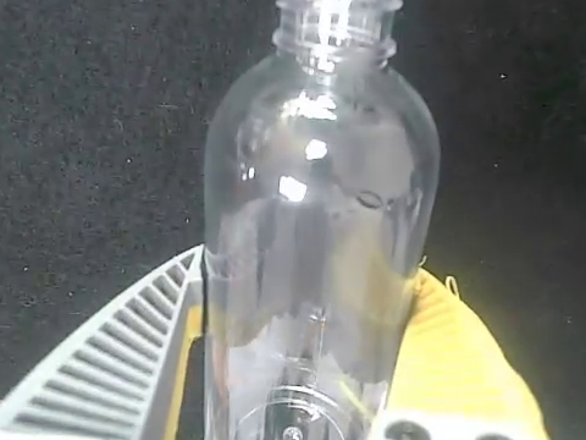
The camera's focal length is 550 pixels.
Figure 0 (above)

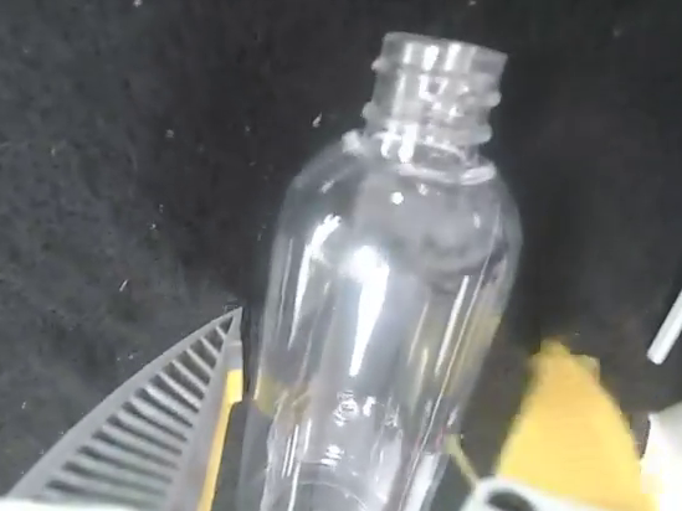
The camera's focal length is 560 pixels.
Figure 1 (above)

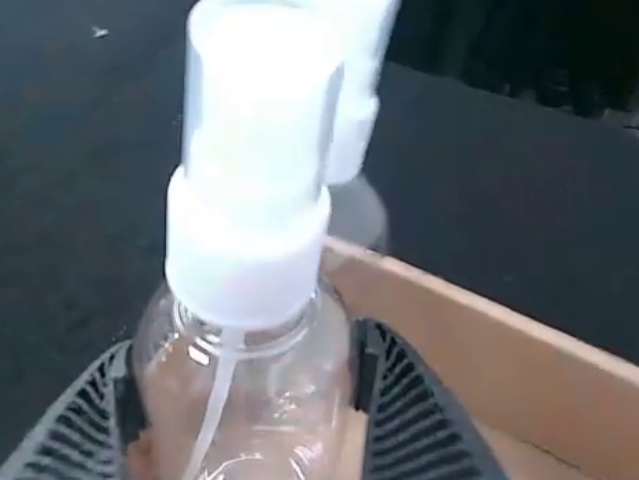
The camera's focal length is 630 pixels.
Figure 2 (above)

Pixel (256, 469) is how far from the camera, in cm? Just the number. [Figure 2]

11.6

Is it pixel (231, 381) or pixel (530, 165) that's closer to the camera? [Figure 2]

pixel (231, 381)

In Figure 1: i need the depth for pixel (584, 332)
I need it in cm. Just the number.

13.3

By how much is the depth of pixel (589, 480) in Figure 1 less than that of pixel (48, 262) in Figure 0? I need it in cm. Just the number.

10.7

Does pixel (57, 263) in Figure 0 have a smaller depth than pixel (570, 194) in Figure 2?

Yes

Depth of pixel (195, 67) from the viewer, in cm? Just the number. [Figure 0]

16.3

